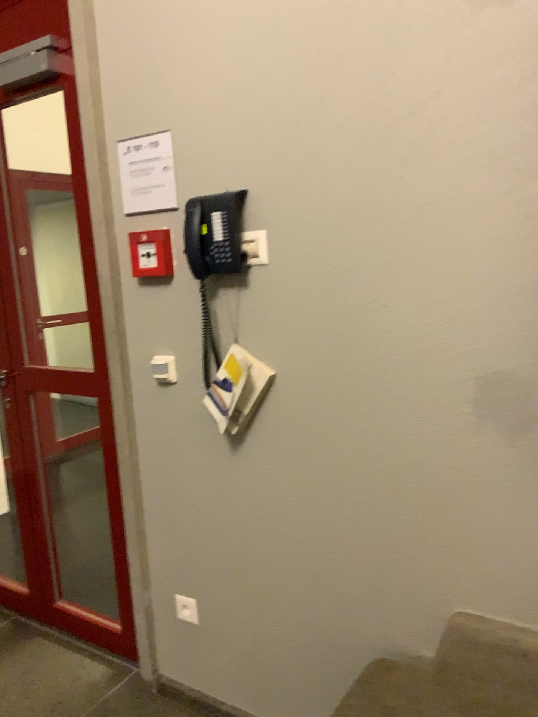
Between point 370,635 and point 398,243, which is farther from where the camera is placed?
point 370,635

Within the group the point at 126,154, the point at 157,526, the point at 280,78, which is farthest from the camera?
the point at 157,526

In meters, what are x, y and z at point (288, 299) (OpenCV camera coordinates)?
(0.05, -0.13, 1.54)

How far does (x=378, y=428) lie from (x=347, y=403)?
10 centimetres

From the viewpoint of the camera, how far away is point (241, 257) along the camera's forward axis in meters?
1.57

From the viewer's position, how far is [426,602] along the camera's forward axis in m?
1.46

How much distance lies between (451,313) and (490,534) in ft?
1.67

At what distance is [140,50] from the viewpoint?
1.67 metres

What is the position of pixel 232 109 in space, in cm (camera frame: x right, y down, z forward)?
(-9, -63, 154)

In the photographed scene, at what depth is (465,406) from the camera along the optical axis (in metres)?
1.33

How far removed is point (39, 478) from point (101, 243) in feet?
3.58

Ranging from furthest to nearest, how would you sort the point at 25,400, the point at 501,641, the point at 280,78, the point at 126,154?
the point at 25,400 > the point at 126,154 > the point at 280,78 > the point at 501,641

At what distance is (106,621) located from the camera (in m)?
2.30

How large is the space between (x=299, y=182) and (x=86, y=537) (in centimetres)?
168

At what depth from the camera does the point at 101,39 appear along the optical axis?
1.74 m

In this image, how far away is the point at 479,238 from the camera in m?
1.25

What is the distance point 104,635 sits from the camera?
227 cm

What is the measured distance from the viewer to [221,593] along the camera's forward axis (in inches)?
72.5

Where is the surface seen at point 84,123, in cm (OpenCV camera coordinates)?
(-57, -71, 185)

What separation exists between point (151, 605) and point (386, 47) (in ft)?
5.97

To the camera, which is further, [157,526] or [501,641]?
[157,526]

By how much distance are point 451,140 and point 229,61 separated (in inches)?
24.6

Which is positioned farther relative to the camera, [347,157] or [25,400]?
[25,400]
